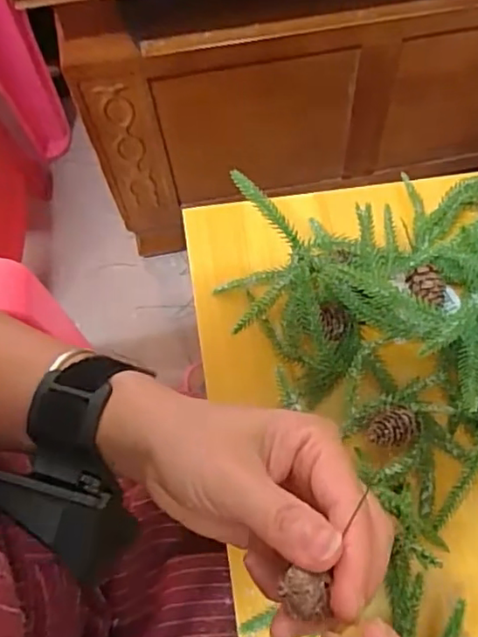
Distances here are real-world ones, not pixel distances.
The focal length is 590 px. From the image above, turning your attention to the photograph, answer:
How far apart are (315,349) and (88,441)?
0.504ft

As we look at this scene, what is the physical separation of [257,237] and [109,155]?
455mm

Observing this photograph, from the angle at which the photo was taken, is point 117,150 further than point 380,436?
Yes

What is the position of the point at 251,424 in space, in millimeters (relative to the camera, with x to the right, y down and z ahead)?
(5, 43, 233)

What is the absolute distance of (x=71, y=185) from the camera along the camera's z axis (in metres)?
1.193

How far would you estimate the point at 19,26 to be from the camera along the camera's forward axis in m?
0.981

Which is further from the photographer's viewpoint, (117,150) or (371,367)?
(117,150)

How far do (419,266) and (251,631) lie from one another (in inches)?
9.39

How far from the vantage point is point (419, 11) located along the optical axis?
27.61 inches

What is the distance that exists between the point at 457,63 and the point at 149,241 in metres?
0.543

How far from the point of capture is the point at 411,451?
33.8 cm

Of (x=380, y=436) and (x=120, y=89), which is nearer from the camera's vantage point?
(x=380, y=436)

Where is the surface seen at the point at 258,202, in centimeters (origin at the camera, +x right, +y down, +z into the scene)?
(1.4, -7.4, 39.2)

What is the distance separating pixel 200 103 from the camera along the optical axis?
760mm

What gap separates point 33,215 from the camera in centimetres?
110.0

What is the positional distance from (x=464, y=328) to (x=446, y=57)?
1.799 feet

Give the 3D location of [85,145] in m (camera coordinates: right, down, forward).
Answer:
(-0.288, -0.325, 1.186)

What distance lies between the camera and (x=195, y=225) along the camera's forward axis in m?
0.445

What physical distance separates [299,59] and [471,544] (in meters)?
0.592

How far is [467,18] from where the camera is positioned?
722 millimetres

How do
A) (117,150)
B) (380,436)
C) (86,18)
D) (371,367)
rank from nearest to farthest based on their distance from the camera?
(380,436)
(371,367)
(86,18)
(117,150)

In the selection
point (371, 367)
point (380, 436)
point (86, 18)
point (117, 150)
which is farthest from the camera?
point (117, 150)

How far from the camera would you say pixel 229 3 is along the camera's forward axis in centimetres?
77.1
